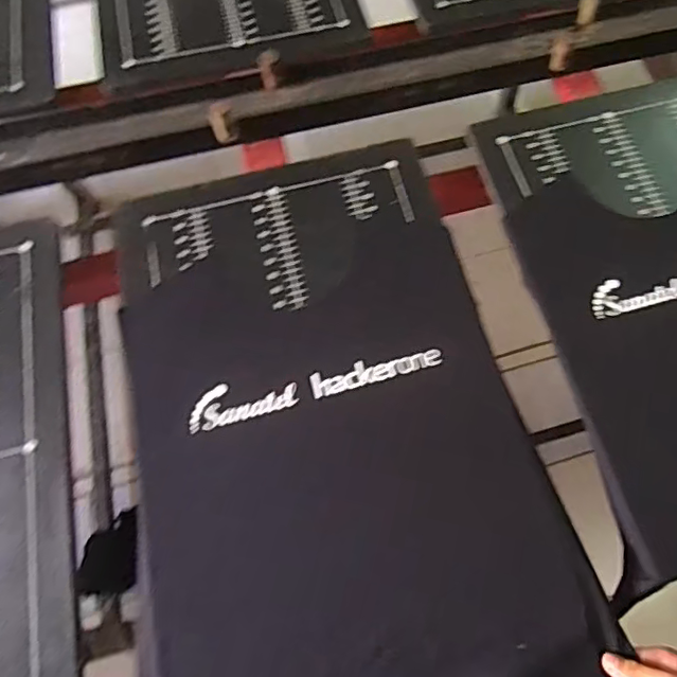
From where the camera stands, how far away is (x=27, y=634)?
63.7 cm

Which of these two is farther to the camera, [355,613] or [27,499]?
[27,499]

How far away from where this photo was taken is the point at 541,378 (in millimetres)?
649

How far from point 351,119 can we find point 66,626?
2.239 feet

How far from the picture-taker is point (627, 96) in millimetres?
816

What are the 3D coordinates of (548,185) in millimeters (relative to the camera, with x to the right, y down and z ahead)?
(286, -208, 763)

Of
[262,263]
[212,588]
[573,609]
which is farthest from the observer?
[262,263]

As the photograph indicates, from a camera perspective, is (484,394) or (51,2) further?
(51,2)

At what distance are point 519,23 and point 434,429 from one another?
663mm

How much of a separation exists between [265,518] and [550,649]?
30.6 centimetres

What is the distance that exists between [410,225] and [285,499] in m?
0.363

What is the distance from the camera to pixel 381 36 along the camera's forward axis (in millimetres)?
905

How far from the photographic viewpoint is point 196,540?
0.642 m

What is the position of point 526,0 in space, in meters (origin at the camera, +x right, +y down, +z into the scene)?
(0.306, -0.552, 0.895)

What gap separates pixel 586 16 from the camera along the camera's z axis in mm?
840

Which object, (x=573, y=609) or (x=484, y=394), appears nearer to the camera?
(x=573, y=609)

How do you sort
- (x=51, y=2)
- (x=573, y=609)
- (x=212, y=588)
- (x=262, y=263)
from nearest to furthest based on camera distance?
1. (x=573, y=609)
2. (x=212, y=588)
3. (x=262, y=263)
4. (x=51, y=2)

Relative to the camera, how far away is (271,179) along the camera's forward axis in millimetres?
801

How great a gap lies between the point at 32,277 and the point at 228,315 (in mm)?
259

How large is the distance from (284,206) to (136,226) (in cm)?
19.0

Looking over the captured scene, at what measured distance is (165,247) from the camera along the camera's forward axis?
30.63 inches

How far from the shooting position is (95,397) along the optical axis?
0.729m

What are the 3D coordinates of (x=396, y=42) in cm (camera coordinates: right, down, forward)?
(9.3, -46.5, 89.3)
